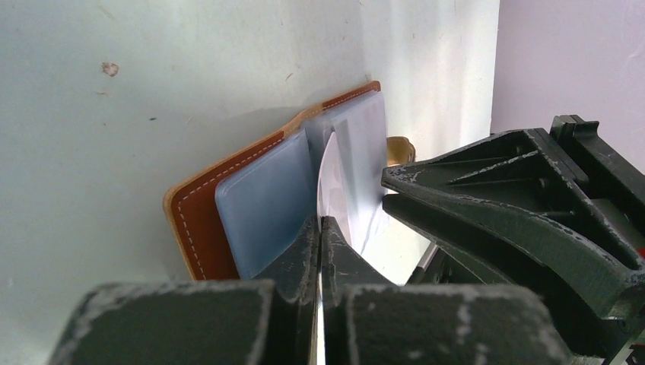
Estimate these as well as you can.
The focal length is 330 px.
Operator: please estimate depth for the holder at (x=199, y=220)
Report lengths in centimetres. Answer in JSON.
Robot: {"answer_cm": 10.7}
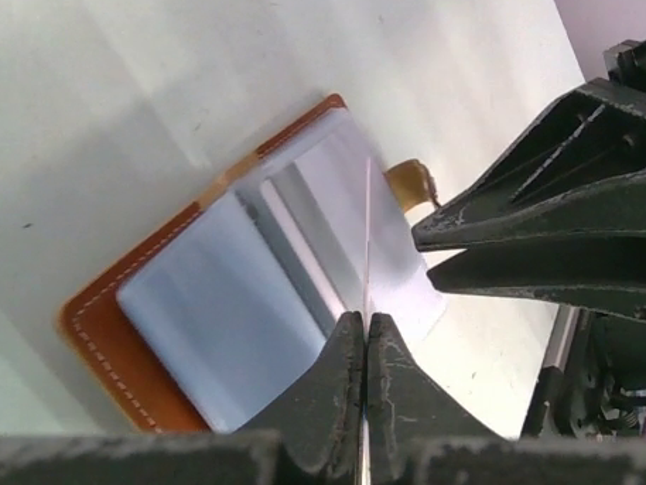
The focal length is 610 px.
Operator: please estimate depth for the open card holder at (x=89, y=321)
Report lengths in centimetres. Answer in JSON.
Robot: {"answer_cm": 14.2}
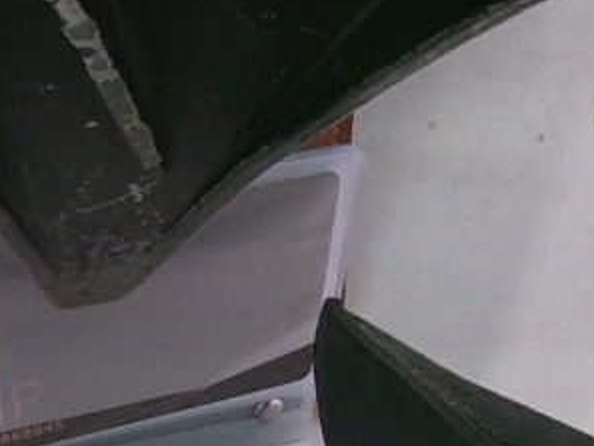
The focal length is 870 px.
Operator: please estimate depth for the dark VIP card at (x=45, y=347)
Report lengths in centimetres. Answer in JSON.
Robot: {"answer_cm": 15.5}
